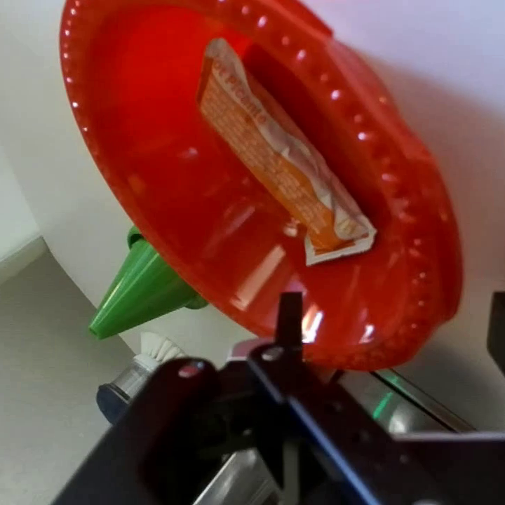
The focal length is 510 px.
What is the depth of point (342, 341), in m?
0.183
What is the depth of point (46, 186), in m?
0.425
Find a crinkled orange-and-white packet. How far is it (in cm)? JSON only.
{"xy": [243, 113], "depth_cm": 18.2}
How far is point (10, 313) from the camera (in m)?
0.711
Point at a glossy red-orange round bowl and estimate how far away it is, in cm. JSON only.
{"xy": [221, 232], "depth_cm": 22.3}
